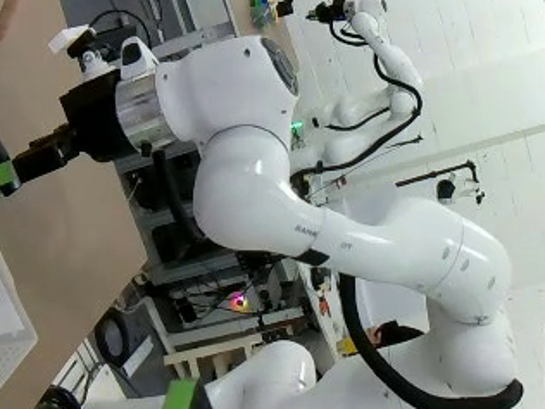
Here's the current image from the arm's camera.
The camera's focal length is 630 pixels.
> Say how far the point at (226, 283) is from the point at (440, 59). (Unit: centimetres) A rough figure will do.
226 centimeters.
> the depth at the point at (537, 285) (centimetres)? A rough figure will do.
466 centimeters.
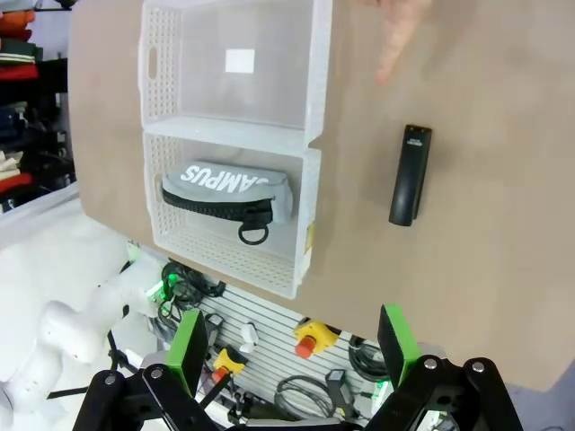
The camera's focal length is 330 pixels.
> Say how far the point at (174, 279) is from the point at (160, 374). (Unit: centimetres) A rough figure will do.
86 centimeters.
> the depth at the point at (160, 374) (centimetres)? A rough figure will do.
9 centimeters.
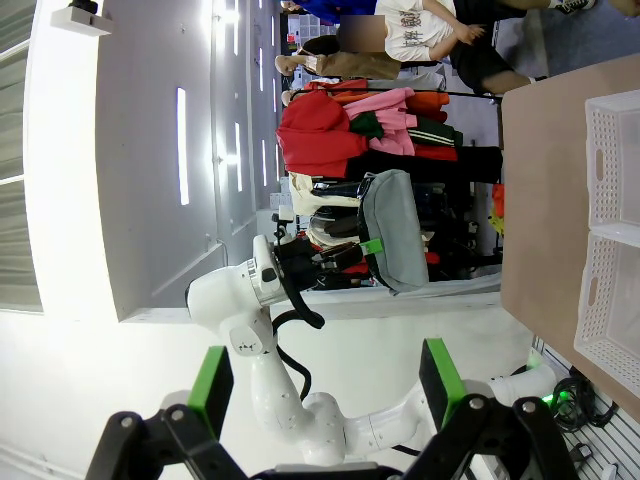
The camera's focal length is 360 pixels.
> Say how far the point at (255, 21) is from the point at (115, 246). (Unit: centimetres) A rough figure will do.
499 centimeters.
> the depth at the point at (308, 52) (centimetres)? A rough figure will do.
262 centimeters.
